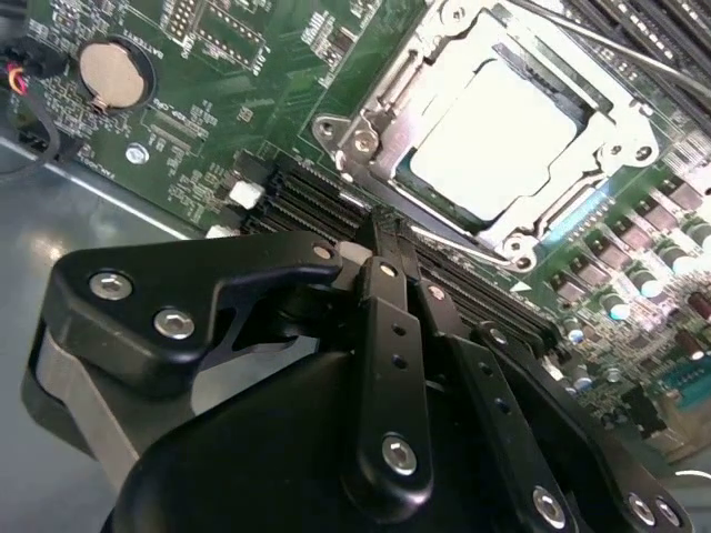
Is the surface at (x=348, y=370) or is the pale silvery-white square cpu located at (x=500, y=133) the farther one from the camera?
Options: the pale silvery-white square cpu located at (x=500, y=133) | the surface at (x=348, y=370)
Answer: the pale silvery-white square cpu located at (x=500, y=133)
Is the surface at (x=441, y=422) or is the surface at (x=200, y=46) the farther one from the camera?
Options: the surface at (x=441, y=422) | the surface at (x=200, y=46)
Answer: the surface at (x=200, y=46)
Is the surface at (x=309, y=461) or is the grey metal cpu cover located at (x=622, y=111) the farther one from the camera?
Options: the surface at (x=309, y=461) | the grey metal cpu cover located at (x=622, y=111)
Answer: the grey metal cpu cover located at (x=622, y=111)
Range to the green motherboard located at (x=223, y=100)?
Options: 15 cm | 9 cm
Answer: 15 cm
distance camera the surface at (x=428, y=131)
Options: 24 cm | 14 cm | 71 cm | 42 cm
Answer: 14 cm
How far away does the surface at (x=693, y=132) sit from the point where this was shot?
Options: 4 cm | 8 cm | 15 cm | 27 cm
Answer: 15 cm
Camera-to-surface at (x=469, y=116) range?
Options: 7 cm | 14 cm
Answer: 14 cm
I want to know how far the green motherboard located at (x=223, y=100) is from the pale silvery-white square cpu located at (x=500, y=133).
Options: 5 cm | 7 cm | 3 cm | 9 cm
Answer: 9 cm
